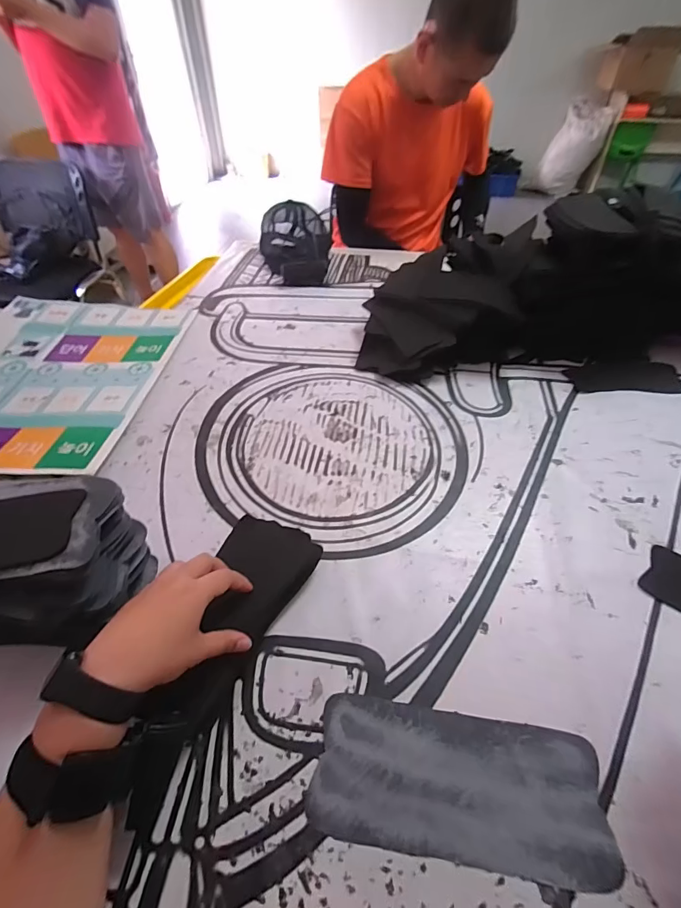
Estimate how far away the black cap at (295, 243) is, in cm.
97.7
